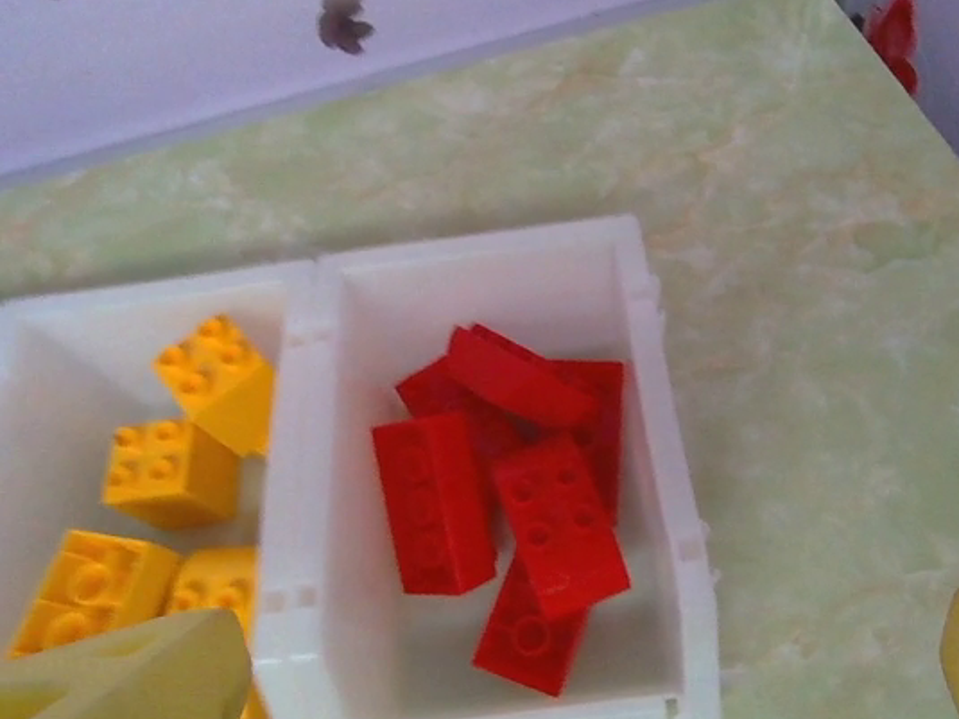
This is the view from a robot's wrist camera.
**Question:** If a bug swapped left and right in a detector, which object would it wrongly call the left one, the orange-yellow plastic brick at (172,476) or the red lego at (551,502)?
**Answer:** the red lego

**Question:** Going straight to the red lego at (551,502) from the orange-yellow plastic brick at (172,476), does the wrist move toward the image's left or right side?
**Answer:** right

